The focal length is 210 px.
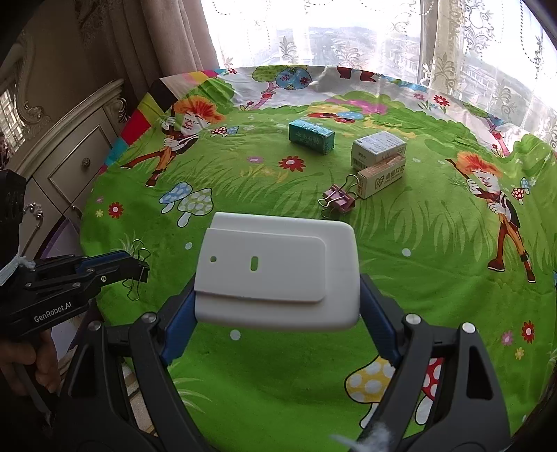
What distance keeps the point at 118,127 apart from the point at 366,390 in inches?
29.91

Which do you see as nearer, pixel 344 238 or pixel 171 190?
pixel 344 238

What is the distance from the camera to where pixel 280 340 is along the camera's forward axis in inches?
6.07

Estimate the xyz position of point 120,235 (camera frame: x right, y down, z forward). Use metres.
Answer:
(-0.235, 0.028, 0.246)

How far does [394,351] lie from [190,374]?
0.155m

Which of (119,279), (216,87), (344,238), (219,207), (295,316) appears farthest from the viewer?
(216,87)

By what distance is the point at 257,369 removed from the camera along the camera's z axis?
0.139 meters

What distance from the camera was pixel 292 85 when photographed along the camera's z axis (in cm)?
49.8

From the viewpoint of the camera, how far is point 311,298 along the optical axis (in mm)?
93

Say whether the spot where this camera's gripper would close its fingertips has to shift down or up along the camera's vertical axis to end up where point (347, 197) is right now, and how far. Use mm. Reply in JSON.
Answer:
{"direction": "up", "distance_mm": 56}

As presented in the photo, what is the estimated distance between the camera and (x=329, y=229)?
11.4 centimetres

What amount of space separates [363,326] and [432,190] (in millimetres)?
202

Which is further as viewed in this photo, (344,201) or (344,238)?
(344,201)

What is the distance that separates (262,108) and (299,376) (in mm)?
499

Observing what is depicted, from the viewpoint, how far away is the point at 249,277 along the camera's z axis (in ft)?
0.316

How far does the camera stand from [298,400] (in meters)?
0.119

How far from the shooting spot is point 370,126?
0.352m

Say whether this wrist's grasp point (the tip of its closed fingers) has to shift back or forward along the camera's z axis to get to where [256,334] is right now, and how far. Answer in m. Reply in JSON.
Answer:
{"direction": "forward", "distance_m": 0.030}

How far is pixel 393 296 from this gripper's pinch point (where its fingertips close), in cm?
10.9

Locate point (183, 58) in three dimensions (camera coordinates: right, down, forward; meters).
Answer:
(-0.249, -0.401, 0.393)

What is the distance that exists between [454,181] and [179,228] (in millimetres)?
389

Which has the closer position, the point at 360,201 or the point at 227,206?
the point at 360,201

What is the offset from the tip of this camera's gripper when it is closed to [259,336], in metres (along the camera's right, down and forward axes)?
(-0.020, 0.064, 0.029)

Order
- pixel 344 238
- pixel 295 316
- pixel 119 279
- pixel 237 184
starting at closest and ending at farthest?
pixel 295 316, pixel 344 238, pixel 119 279, pixel 237 184

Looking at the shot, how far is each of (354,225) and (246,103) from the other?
1.400 ft

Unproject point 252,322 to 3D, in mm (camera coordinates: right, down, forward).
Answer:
(-13, 49, 90)

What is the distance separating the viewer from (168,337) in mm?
65
